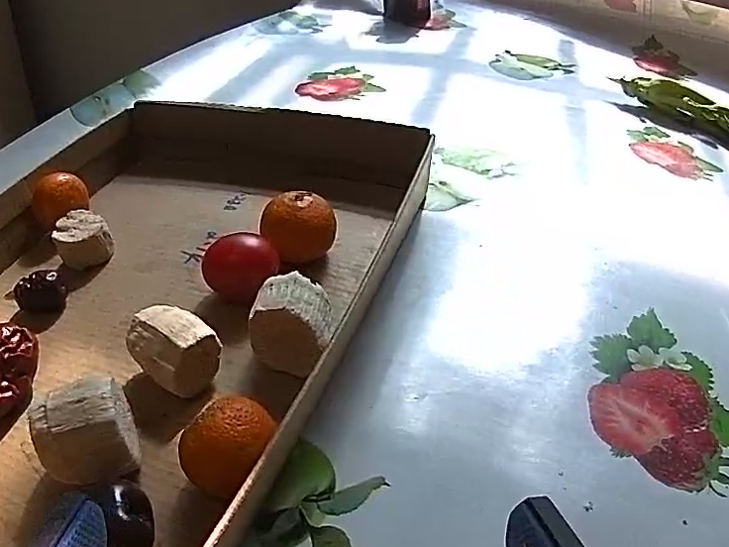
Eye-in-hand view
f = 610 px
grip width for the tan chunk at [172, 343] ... 3.7 cm
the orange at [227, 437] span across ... 2.2 cm
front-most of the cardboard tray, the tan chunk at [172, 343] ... the tan chunk
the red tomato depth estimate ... 24.6 cm
